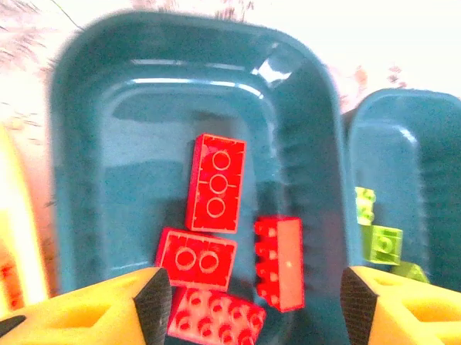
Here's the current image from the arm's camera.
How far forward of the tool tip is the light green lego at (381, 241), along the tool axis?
143 millimetres

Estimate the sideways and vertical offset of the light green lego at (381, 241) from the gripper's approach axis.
right by 115 millimetres; down by 101 millimetres

